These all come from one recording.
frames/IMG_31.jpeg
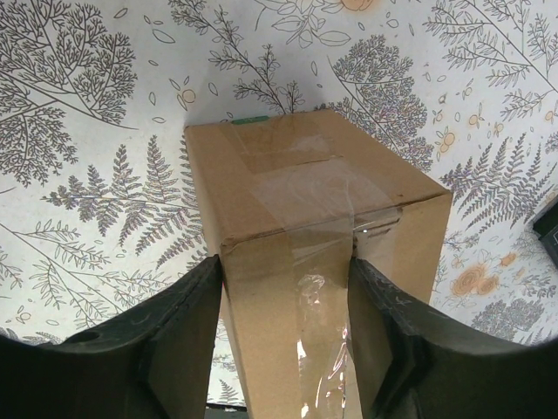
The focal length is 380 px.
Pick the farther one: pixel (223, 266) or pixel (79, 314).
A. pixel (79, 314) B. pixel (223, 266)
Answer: A
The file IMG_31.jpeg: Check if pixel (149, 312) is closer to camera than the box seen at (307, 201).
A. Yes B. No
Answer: A
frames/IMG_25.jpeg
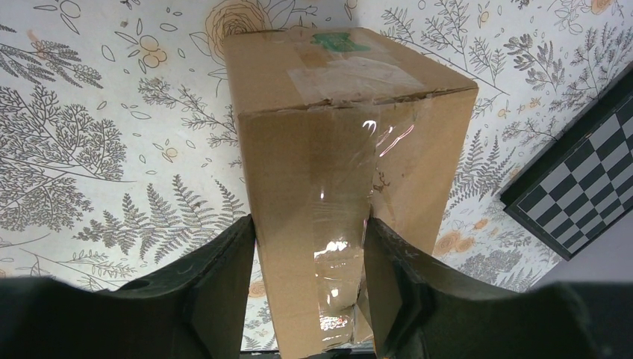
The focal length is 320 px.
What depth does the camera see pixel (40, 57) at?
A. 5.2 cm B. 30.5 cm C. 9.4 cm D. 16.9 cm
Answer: D
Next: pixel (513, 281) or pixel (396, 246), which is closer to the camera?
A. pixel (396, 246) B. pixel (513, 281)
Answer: A
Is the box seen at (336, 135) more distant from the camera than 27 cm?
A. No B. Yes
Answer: A
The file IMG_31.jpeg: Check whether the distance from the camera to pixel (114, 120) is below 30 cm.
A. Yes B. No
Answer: A
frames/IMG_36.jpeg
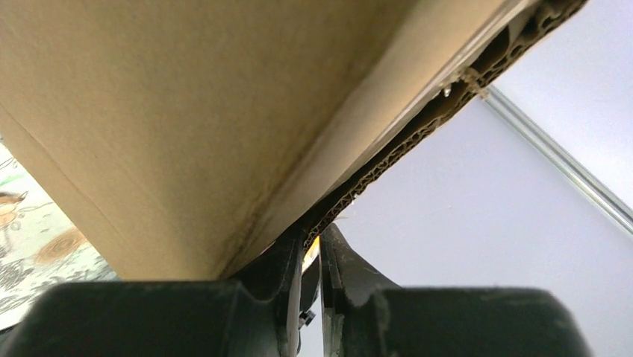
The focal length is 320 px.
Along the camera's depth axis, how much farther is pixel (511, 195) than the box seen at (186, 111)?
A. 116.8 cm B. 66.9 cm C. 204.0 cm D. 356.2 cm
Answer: B
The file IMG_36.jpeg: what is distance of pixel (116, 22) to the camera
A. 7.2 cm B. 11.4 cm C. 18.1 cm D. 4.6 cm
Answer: A
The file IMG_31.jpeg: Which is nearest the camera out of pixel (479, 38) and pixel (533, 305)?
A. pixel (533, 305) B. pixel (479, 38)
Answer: B
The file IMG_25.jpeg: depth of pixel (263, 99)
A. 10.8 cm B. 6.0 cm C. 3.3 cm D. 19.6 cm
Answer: A
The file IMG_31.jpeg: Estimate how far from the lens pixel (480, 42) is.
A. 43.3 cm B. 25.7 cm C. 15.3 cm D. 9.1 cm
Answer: B
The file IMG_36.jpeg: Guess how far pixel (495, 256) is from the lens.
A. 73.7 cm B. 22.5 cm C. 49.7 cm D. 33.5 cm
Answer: A
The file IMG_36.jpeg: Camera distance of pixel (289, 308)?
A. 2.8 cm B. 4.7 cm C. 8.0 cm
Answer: C
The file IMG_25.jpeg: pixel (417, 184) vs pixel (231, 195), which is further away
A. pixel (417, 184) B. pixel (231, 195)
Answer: B
